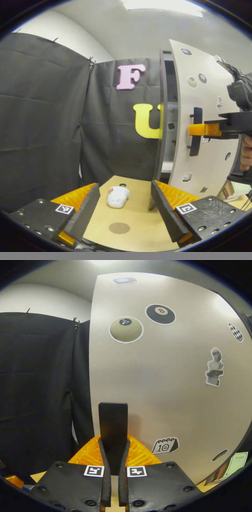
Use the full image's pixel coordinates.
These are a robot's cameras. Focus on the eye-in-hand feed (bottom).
Input: Could you check if the surface at x=23, y=382 is closer to the camera than 0.8 m? Yes or no?
Output: Yes.
Input: What depth would a depth sensor at the camera report for the cabinet door handle at x=113, y=431? Give it in meters.
Output: 0.120
Input: Would you say the surface at x=94, y=449 sits under 0.24 m away from the camera? Yes or no?
Output: Yes.
Input: Range to the surface at x=136, y=321? Give it in meters.
Output: 0.152
Input: Work out how much farther the surface at x=67, y=350 lies from the camera than the surface at x=121, y=377 does. Give it in meters.
Output: 0.434
Input: I want to know how far the surface at x=174, y=386 is from the camera. Give it in meters.
Output: 0.151
Input: Give the depth of the surface at x=174, y=360 relative to the camera. Give it in meters.
Output: 0.149
